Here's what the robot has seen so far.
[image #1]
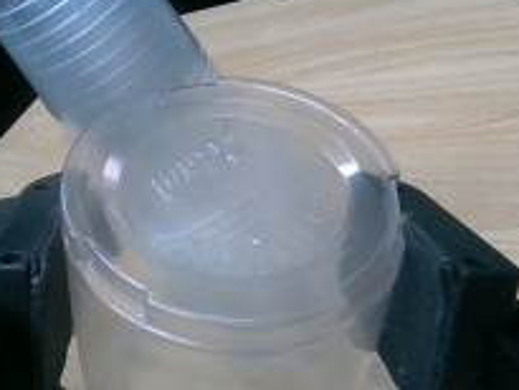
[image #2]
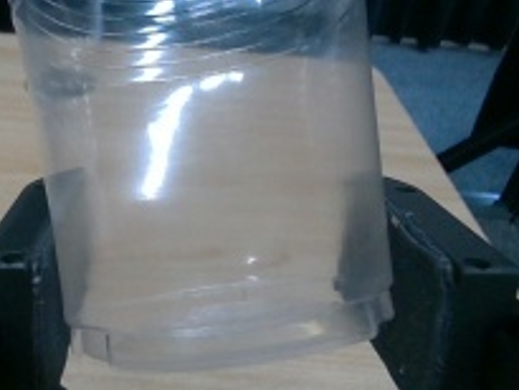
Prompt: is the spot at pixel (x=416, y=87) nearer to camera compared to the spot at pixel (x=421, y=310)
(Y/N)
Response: N

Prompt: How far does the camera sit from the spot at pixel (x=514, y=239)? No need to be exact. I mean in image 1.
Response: 25 cm

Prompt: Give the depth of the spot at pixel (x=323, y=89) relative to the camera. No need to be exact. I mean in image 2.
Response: 7 cm

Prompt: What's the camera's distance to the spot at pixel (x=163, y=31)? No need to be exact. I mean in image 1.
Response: 17 cm

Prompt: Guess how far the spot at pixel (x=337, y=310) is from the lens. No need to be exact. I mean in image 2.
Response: 8 cm

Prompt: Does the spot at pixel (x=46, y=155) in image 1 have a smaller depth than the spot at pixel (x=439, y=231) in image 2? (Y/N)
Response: N

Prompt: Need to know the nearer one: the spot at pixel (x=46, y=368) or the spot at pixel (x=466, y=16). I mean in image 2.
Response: the spot at pixel (x=46, y=368)

